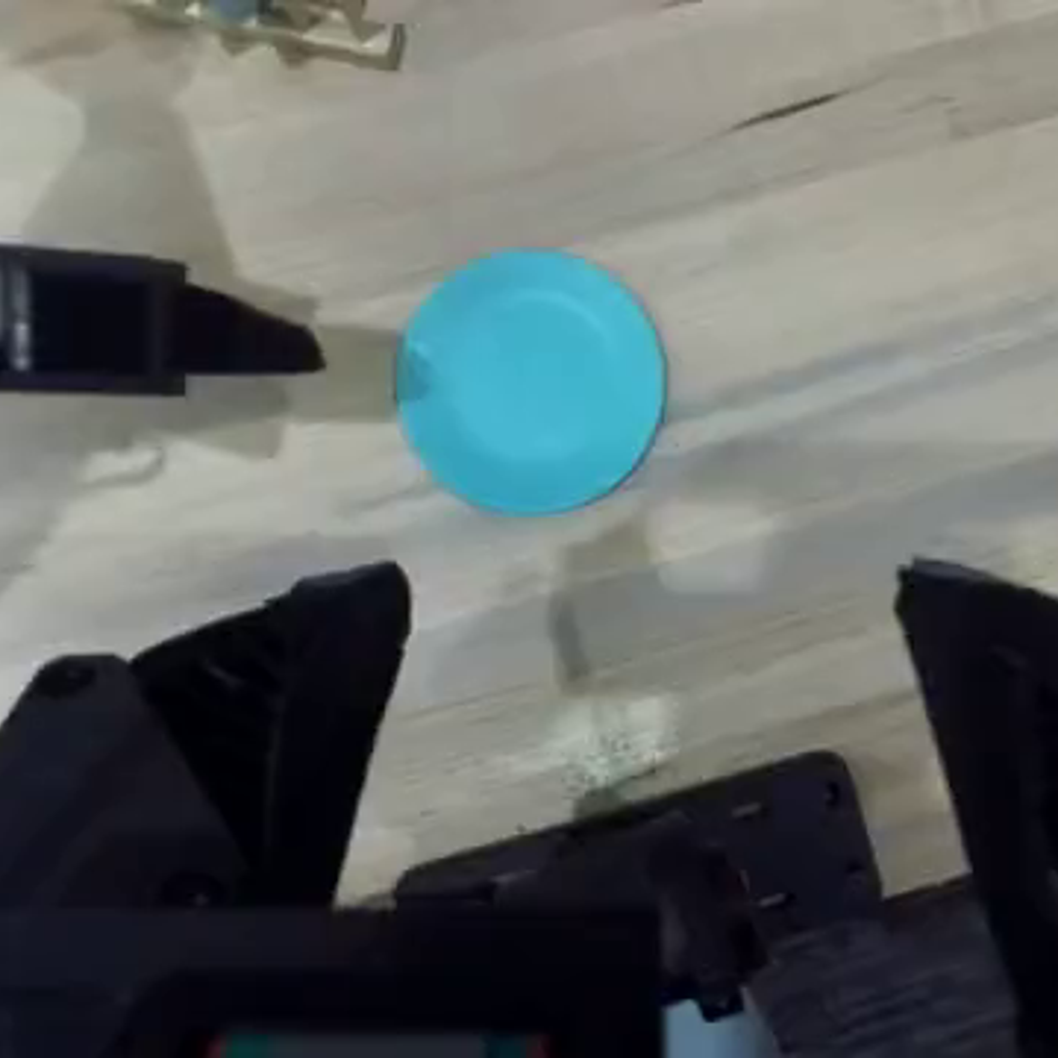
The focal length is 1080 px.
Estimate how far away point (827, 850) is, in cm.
45.7
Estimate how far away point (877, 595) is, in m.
0.471
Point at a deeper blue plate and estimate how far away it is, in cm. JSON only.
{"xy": [530, 365], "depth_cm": 46.5}
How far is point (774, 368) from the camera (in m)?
0.473
